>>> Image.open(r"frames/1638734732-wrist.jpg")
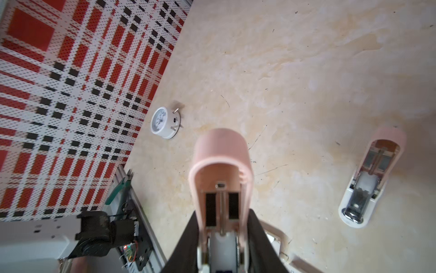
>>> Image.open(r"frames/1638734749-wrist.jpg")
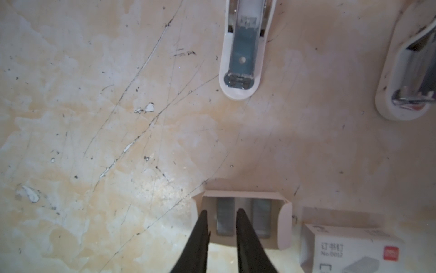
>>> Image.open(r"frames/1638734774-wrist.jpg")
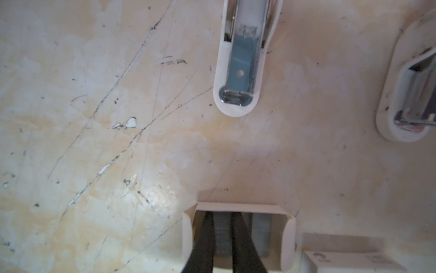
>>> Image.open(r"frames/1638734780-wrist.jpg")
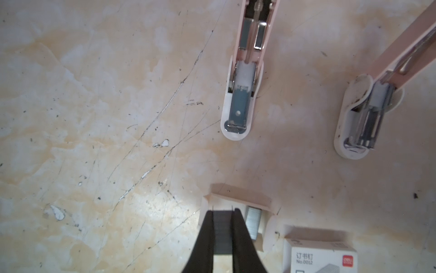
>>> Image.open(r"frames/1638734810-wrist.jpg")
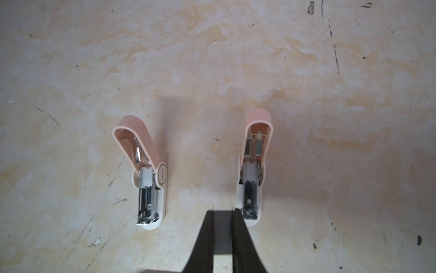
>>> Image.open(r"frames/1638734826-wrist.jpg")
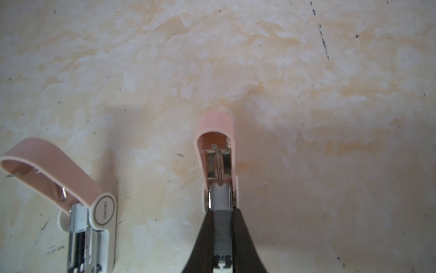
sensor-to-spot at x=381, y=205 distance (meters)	0.123
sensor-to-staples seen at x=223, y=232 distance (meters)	0.073
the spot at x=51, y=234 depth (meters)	0.136
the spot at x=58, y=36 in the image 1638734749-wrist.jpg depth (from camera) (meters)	0.114
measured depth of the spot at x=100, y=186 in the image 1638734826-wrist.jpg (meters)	0.143
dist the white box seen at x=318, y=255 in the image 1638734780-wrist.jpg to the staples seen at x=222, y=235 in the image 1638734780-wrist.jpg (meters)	0.106
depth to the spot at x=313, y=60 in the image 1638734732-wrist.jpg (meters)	0.257
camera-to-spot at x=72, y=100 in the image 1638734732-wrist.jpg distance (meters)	0.512
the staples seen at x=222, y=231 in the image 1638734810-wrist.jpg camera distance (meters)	0.074
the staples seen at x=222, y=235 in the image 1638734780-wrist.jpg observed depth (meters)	0.072
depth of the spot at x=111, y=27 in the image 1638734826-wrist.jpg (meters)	0.186
